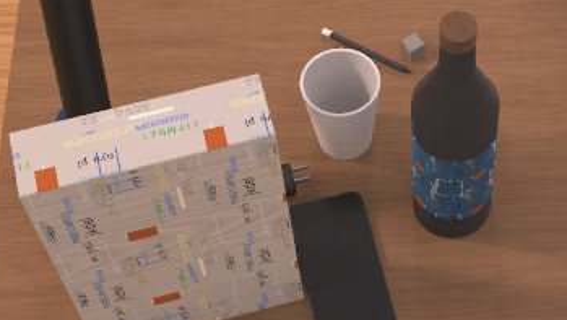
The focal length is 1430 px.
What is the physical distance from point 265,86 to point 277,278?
248mm

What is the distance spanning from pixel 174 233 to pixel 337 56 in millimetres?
280

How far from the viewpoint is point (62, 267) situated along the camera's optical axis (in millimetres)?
1176

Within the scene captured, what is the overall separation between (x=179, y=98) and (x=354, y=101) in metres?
0.345

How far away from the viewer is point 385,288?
132.9cm

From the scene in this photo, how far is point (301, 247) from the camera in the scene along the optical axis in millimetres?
1357

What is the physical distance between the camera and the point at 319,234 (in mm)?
1362

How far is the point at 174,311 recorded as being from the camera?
4.252 feet

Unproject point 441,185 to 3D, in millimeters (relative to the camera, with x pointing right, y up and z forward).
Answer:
(141, -23, 1270)

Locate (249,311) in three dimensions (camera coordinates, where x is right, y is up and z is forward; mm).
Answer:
(-31, -140, 1334)

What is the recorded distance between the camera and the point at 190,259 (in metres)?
1.217

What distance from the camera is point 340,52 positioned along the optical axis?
1.353 metres

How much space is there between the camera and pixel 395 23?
4.870 feet

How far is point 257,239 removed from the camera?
121.6 centimetres

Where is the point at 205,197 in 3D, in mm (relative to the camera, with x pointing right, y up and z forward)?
(-61, -29, 1134)
